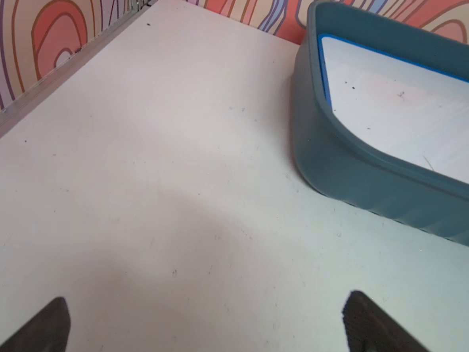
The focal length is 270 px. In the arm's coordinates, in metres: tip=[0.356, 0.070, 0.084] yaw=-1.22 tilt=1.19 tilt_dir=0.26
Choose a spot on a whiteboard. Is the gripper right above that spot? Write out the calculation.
Whiteboard: pixel (433, 126)
Spot straight below the gripper: (168, 347)
Gap right in the picture: about 0.245 m
Gap up in the picture: about 0.172 m
Picture right, in the arm's axes = (cos(yaw), sin(yaw)) = (cos(-1.22), sin(-1.22)) = (0.344, -0.939)
Picture up, in the arm's axes = (-sin(yaw), cos(yaw)) = (0.939, 0.344)
Move = gap right * picture right + gap up * picture up = 0.245 * (0.344, -0.939) + 0.172 * (0.939, 0.344) = (0.246, -0.171) m
Goal = tip + move = (0.356, 0.070) + (0.246, -0.171) = (0.602, -0.101) m
Distance to move = sqrt(0.246^2 + (-0.171)^2) = 0.300 m
Lined up (within 0.02 m)? 0.300 >= 0.02, so no
